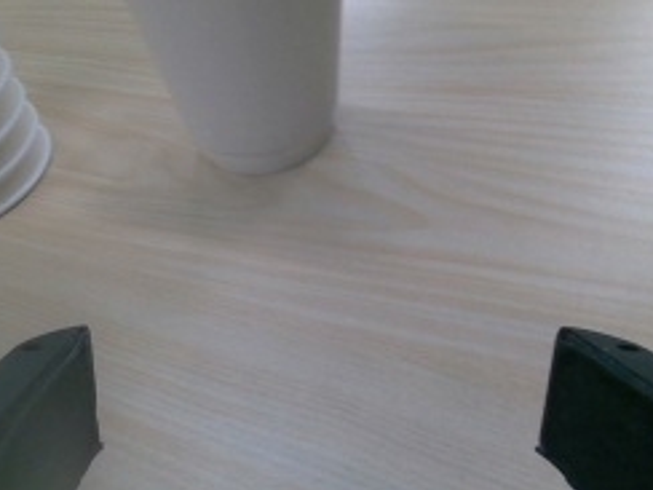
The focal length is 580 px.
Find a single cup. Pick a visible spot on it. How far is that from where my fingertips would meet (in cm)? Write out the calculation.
Where the fingertips would meet: pixel (312, 354), depth ≈ 11.2 cm
Single cup: pixel (258, 73), depth ≈ 19.6 cm
Forward = object depth - fingertip depth = 19.6 - 11.2 = 8.4 cm
Right of the fingertips ≈ -1.2 cm
Down from the fingertips ≈ -9.0 cm
Distance = sqrt(forward^2 + right^2 + down^2) = sqrt(8.4^2 + (-1.2)^2 + (-9.0)^2) = 12.4 cm
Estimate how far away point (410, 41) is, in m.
0.281
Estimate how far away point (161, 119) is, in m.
0.274
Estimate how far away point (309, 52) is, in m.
0.196
